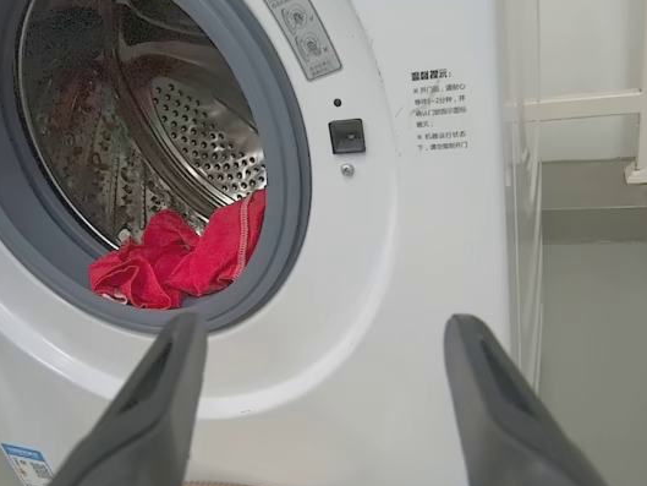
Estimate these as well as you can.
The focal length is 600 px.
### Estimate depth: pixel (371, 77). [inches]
13.3in

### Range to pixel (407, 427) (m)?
0.431m

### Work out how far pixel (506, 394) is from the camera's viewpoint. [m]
0.083m

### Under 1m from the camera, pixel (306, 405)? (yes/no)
yes

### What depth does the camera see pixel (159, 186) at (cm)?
75.7cm

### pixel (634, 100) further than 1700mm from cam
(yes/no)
no

